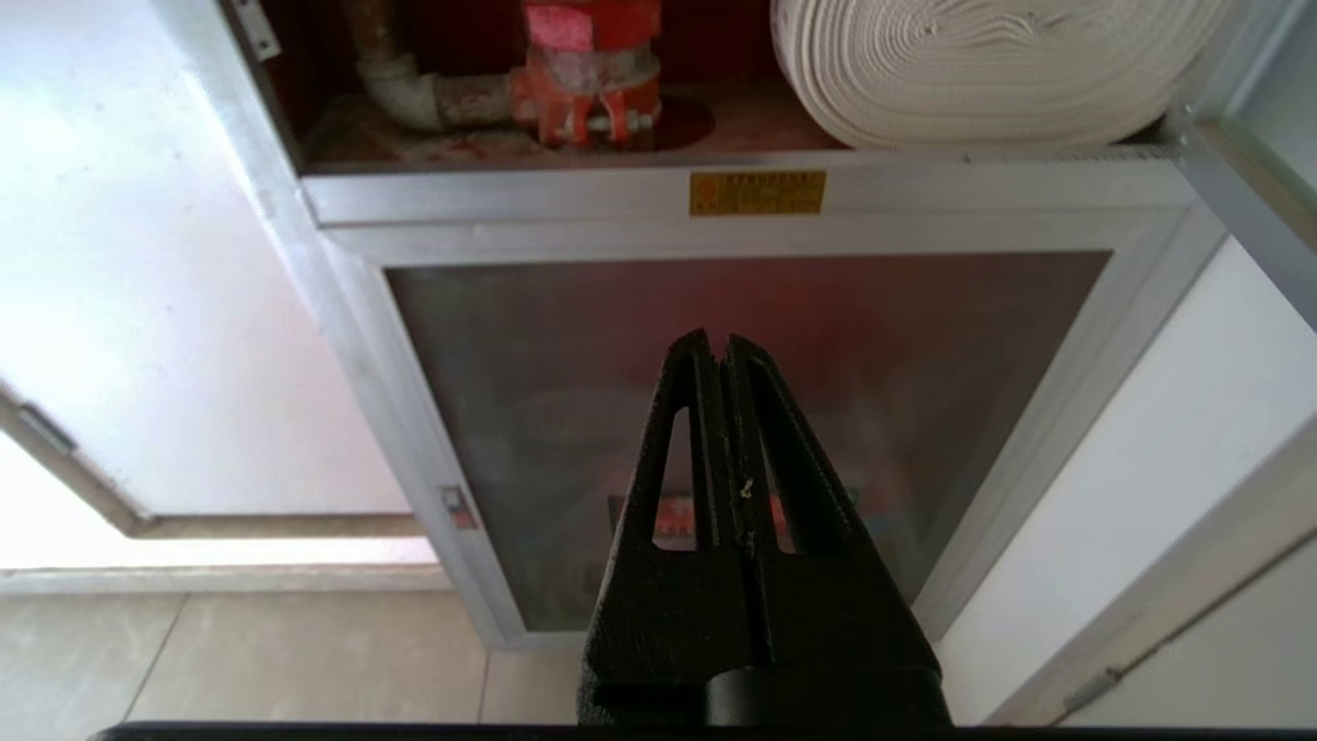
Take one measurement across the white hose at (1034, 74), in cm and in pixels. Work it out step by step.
Actual span ≈ 26.8 cm
Endpoints: (785, 74), (1182, 74)
Span in the image = 1182 − 785 = 397 px
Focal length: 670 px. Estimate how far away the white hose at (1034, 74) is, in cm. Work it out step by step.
Distance from the camera = focal length × actual span ÷ span in the image = 670 × 26.8 ÷ 397 = 45.2 cm
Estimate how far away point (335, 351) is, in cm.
57.9
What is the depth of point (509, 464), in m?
0.703
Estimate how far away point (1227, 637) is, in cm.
54.2
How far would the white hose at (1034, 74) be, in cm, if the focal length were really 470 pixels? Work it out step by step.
Distance from the camera = focal length × actual span ÷ span in the image = 470 × 26.8 ÷ 397 = 31.7 cm
